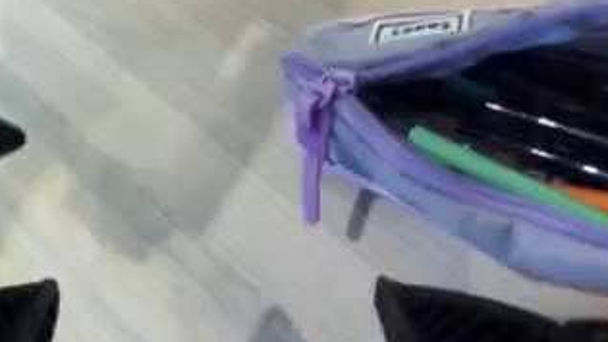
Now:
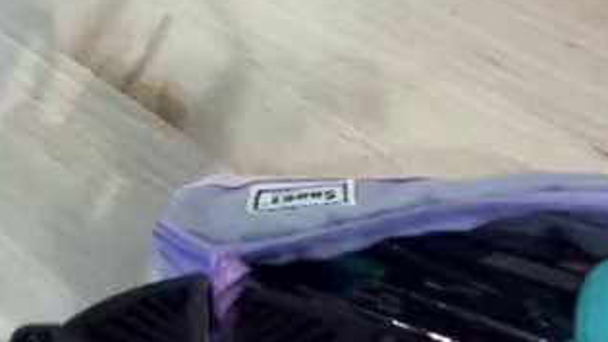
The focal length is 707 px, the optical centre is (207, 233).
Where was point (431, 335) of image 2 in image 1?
[535, 154]
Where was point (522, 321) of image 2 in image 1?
out of view
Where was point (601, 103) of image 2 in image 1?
out of view
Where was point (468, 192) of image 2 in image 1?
out of view
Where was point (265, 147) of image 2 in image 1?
out of view
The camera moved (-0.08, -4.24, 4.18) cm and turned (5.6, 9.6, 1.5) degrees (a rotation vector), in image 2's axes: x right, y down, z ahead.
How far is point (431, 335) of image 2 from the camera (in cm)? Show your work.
In image 1: (535, 154)
Lens distortion: small
Corrected for the turn = (535, 154) rotated by (-5.6, -9.6, -1.5) degrees = (398, 220)
Disparity in y = 220 - 335 = -115 px
Pixels from centre = 220 - 233 = -13 px
Depth = (focal length * move down - pixels from centre * move ahead) / disparity = (707 * (-4.24) - (-13) * 4.18) / (-115) = (-2997.68 - (-54.34)) / (-115) = -2943.34 / (-115) = 25.6 cm
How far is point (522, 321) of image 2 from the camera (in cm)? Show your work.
In image 1: out of view, so can't triangulate
Depth ≈ 25.2 cm
